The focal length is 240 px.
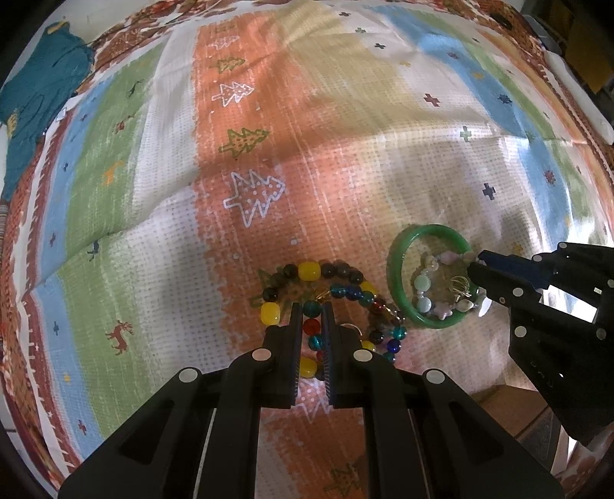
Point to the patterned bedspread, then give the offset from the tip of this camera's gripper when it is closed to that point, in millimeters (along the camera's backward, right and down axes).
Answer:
(345, 115), offset (-42, 29, -151)

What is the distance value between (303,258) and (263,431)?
0.119 meters

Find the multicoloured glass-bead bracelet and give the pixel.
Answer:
[334, 307]

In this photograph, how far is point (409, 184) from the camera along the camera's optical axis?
16.2 cm

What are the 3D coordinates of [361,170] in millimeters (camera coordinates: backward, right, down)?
(-158, 36, -59)

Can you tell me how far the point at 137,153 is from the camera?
17.0 cm

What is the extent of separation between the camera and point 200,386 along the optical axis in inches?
2.40

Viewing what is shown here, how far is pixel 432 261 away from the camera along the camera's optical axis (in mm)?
152

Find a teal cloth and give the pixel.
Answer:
(34,103)

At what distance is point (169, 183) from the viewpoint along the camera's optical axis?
16.2cm

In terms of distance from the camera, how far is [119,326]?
0.133 m

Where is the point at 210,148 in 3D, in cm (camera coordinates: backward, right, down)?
(-17.2, -8.5, -8.8)

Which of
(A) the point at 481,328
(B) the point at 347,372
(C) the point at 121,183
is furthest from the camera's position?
(C) the point at 121,183

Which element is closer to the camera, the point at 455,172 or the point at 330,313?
the point at 330,313

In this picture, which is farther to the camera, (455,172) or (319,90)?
(319,90)

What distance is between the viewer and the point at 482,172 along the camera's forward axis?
0.533 ft

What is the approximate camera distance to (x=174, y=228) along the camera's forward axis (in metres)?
0.144

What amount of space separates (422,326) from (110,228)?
26.0cm

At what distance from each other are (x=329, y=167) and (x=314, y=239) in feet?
0.164
